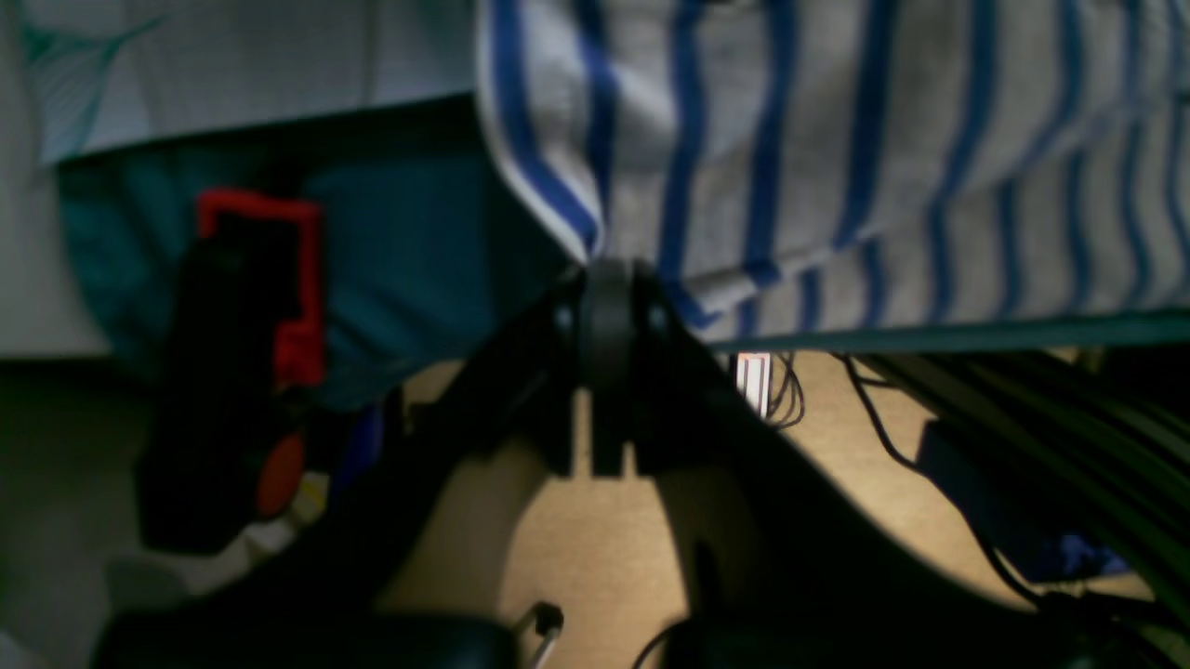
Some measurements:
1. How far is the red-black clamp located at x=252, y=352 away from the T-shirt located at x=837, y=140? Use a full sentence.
The actual distance between the red-black clamp located at x=252, y=352 and the T-shirt located at x=837, y=140 is close to 16.4 cm.
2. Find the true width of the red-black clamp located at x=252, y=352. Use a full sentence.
The red-black clamp located at x=252, y=352 is roughly 4.4 cm across.
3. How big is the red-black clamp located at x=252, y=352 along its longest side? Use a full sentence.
Measured along its longest side, the red-black clamp located at x=252, y=352 is about 9.5 cm.
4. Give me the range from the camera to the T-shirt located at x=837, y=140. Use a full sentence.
From where the picture was taken, the T-shirt located at x=837, y=140 is about 13.3 cm away.
